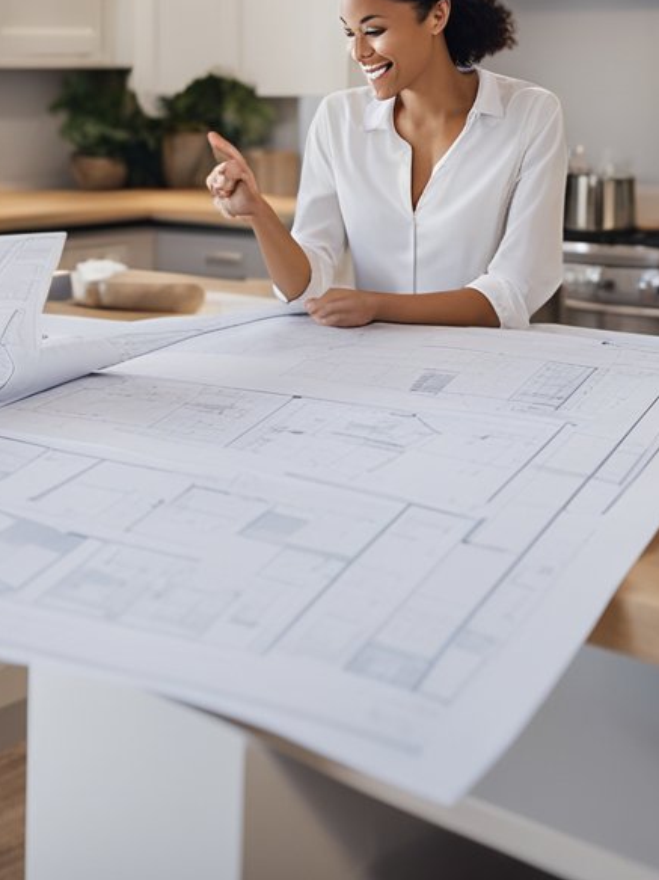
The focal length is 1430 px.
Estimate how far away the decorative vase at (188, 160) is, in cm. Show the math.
Edge pixels: (188, 131), (188, 188)
Actual size ≈ 21.7 cm
Size in pixels = 188 - 131 = 57 px
Distance = focal length * actual size / size in pixels = 1430 * 21.7 / 57 = 544.4 cm
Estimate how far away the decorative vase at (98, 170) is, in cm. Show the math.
Edge pixels: (69, 170), (127, 174)
Actual size ≈ 22.5 cm
Size in pixels = sqrt((127 - 69)^2 + (174 - 170)^2) = 58 px
Distance = focal length * actual size / size in pixels = 1430 * 22.5 / 58 = 554.7 cm
